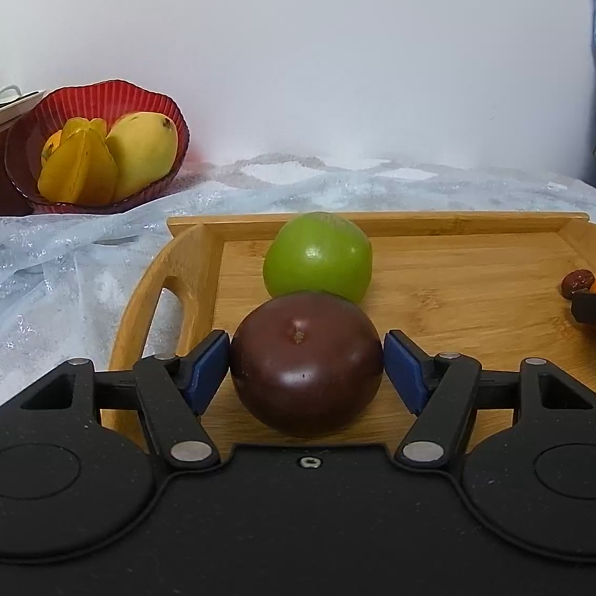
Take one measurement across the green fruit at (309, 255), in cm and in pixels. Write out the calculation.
Physical size ≈ 5.6 cm
Endpoints: (267, 252), (372, 260)
Size in pixels = √((372 − 267)² + (260 − 252)²) = 105 px
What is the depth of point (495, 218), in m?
0.309
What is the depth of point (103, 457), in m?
0.053
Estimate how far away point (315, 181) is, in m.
0.443
